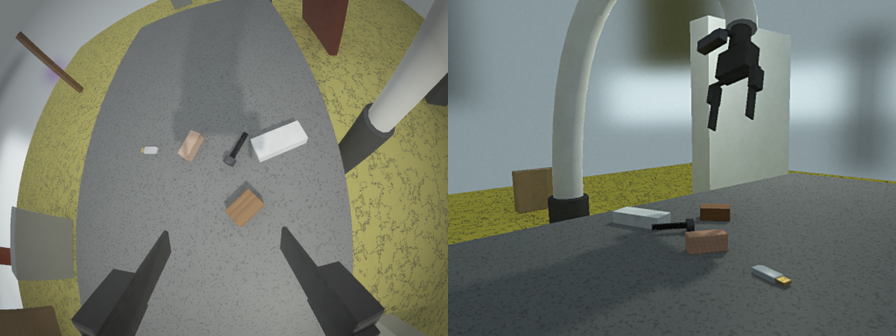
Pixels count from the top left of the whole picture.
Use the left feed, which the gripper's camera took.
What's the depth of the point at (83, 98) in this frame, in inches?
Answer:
71.5
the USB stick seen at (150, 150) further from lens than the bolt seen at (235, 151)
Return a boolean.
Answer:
True
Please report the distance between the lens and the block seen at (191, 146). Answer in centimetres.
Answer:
34.7
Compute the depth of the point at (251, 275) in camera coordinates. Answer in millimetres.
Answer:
270
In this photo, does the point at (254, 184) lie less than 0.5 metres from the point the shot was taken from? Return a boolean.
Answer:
True
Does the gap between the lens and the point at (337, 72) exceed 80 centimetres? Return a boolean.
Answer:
True
